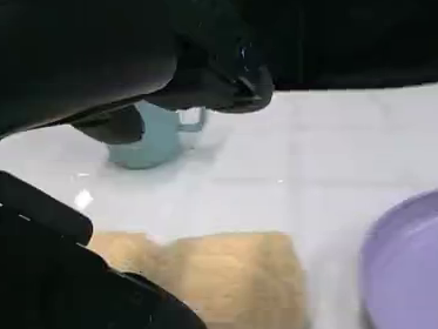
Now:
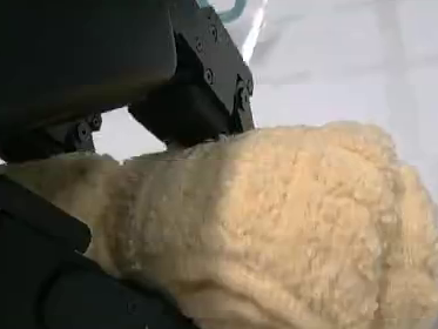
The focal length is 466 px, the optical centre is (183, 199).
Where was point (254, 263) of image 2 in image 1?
[212, 307]
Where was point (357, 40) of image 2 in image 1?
[275, 158]
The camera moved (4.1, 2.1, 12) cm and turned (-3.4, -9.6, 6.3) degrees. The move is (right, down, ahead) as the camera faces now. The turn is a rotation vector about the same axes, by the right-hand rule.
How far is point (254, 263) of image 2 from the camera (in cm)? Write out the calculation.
Match in image 1: (212, 307)
Lens distortion: small
With the camera's turn undone = (212, 307) rotated by (3.4, 9.6, -6.3) degrees = (301, 272)
Parallax in x = 301 - 254 = 47 px
Pixels from centre = 301 - 183 = 118 px
Depth = (focal length * move right - pixels from centre * move ahead) / parallax = (466 * 4.1 - 118 * 12) / 47 = (1910.6 - 1416) / 47 = 494.6 / 47 = 10.5 cm
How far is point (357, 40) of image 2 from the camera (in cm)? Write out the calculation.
Match in image 1: (275, 158)
Lens distortion: small
With the camera's turn undone = (275, 158) rotated by (3.4, 9.6, -6.3) degrees = (354, 112)
Parallax in y = 112 - 40 = 72 px
Pixels from centre = 112 - 199 = -87 px
Depth = (focal length * move down - pixels from centre * move ahead) / parallax = (466 * 2.1 - (-87) * 12) / 72 = (978.6 - (-1044)) / 72 = 2022.6 / 72 = 28.1 cm
